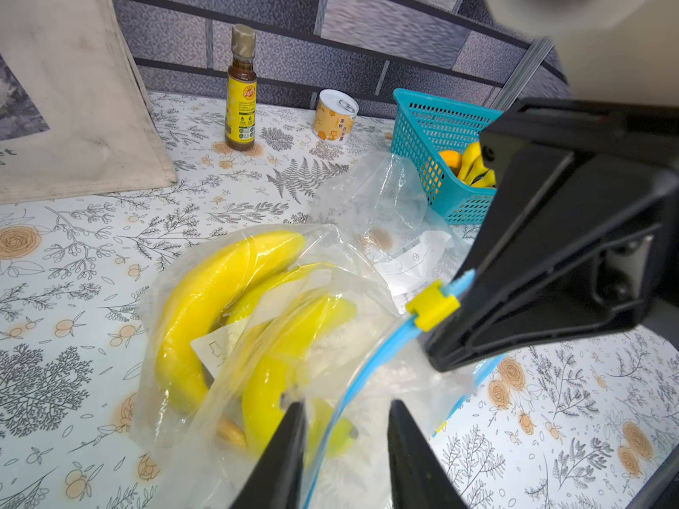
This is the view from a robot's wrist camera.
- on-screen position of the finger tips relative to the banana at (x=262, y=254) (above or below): below
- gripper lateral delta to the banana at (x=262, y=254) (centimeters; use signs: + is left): +6
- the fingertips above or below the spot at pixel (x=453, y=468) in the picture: above
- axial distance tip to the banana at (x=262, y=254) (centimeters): 14
